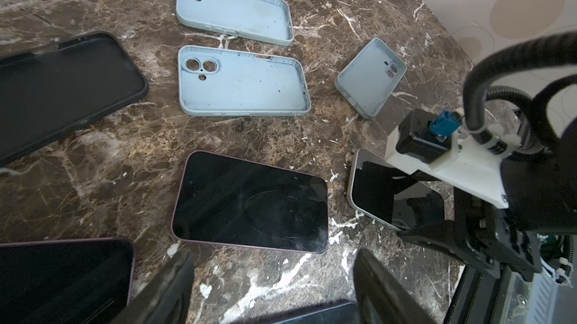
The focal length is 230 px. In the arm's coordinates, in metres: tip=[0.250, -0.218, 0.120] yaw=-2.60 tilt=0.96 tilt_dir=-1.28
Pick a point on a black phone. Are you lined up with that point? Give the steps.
Black phone: pixel (52, 287)
Where the gripper would land, going straight down: (224, 257)
Gap right in the image: about -0.111 m
Gap up in the image: about -0.015 m
Image right, in the arm's axes = (cos(yaw), sin(yaw)) = (cos(-2.60), sin(-2.60)) = (-0.857, -0.516)
Image up, in the arm's axes = (-sin(yaw), cos(yaw)) = (0.516, -0.857)
Move = gap right * image right + gap up * image up = -0.111 * (-0.857, -0.516) + (-0.015) * (0.516, -0.857) = (0.087, 0.070) m
Target = tip + move = (0.250, -0.218) + (0.087, 0.070) = (0.337, -0.148) m
Length of the move = sqrt(0.087^2 + 0.070^2) = 0.112 m
Lined up (within 0.02 m)? 0.112 >= 0.02, so no
